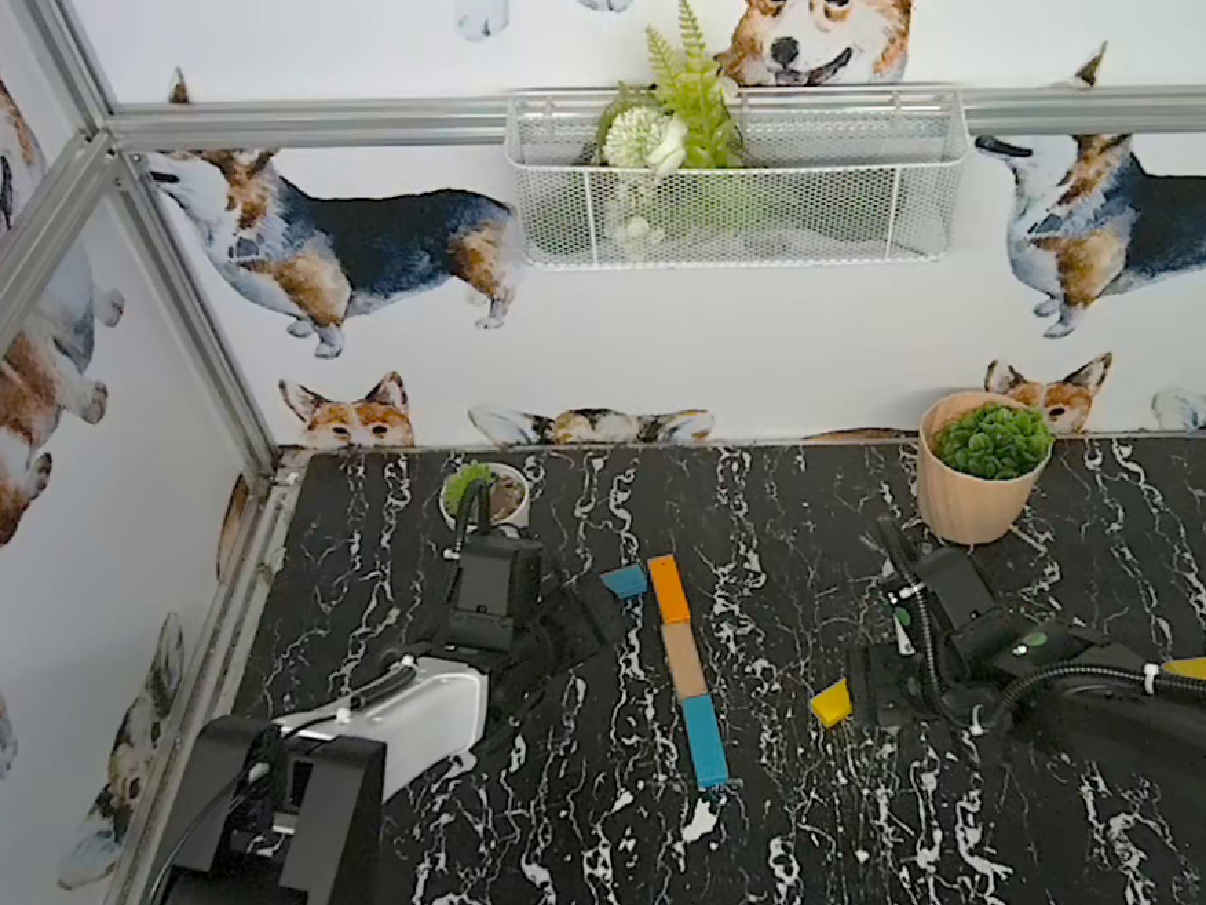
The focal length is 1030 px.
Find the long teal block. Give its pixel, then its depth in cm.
(713, 769), 96.2 cm
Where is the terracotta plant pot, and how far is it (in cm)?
(980, 458), 107.7 cm
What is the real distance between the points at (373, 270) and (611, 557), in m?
0.394
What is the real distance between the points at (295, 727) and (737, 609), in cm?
61.0
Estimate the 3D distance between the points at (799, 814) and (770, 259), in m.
0.507
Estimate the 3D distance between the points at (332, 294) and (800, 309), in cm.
50.7
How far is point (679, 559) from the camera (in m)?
1.126
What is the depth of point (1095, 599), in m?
1.099
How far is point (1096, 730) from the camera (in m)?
0.605
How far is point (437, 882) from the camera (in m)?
0.906
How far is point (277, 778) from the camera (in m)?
0.533
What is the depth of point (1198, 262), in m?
1.102
